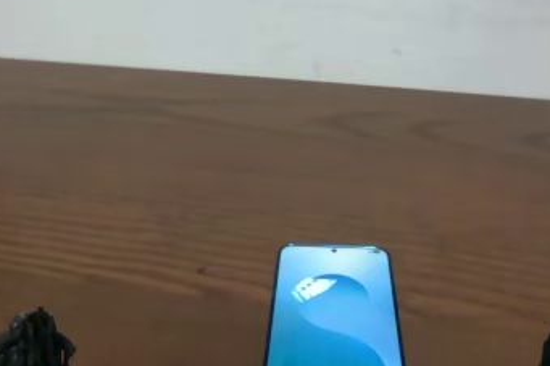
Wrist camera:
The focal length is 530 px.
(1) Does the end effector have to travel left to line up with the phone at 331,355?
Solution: No
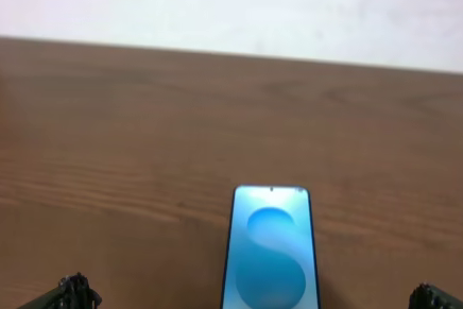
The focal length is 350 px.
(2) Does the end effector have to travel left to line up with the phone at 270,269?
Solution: No
